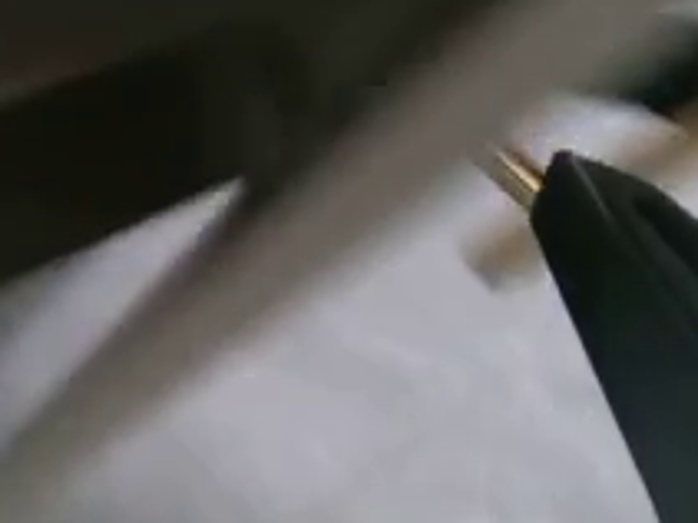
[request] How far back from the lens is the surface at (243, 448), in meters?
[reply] 0.884 m
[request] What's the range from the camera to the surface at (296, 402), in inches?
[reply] 36.6 in
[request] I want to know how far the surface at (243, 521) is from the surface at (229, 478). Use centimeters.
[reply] 3.5 cm
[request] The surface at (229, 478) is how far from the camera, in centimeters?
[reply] 86.7 cm
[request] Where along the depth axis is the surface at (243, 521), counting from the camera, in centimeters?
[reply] 86.2 cm
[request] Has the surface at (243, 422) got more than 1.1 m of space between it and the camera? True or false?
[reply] False
